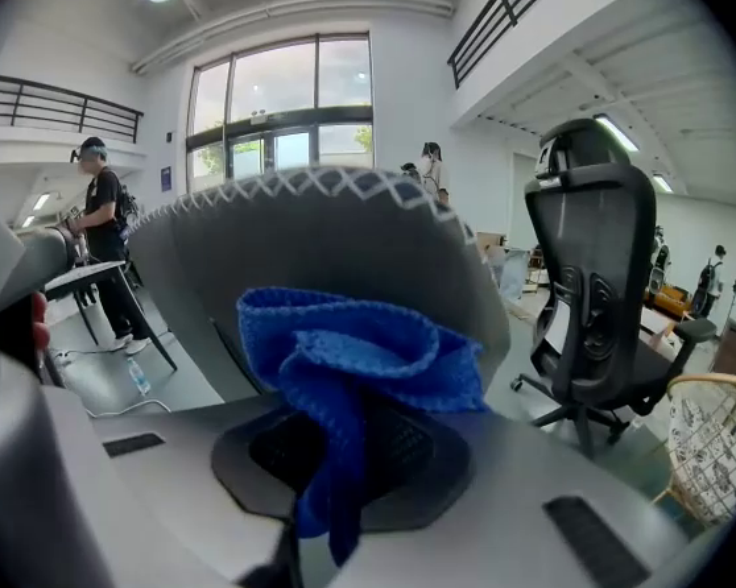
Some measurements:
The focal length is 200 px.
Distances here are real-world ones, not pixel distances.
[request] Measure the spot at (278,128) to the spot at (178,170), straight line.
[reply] 83.5in.
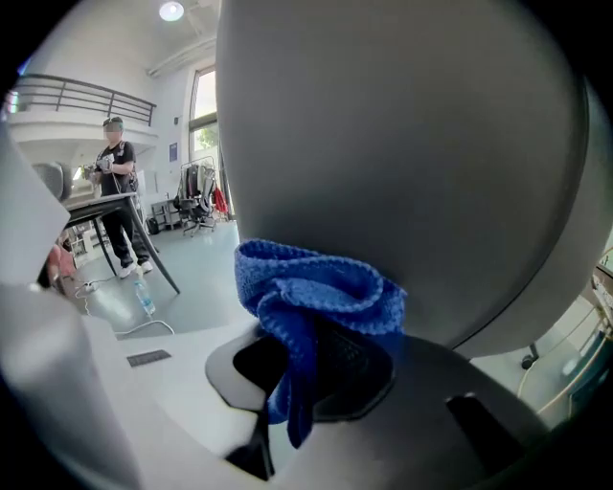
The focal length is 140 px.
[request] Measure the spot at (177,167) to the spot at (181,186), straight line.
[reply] 23.1in.
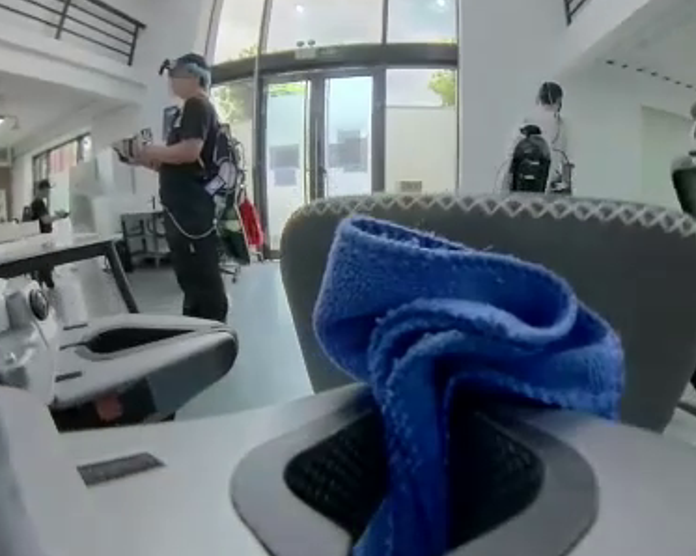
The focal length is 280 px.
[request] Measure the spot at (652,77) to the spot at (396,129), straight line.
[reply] 142.7in.
